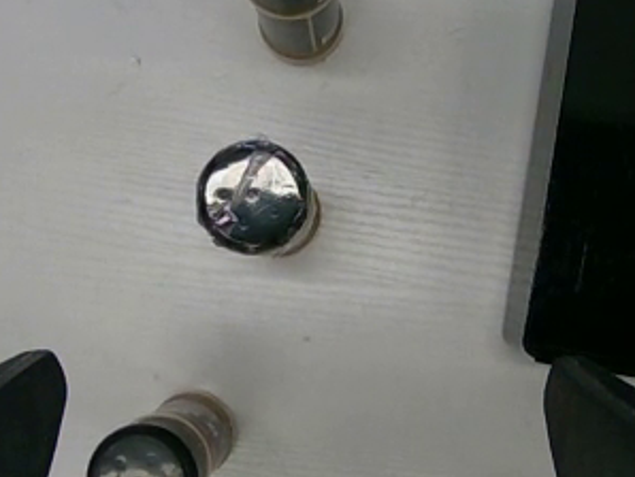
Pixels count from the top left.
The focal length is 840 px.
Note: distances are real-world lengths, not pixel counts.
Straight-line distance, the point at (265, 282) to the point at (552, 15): 189 mm.
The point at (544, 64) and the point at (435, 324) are 136 mm apart.
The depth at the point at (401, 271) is 400 mm.
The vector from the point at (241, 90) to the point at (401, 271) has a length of 117 mm.
